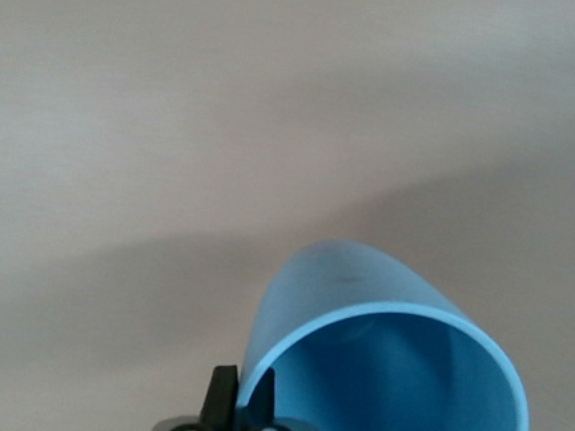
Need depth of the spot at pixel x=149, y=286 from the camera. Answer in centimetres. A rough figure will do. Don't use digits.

Thirty-one centimetres.

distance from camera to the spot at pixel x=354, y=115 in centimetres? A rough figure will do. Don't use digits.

Thirty centimetres.

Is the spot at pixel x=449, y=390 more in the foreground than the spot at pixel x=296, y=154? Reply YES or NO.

YES.

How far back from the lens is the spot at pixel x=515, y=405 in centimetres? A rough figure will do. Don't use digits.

Fourteen centimetres.

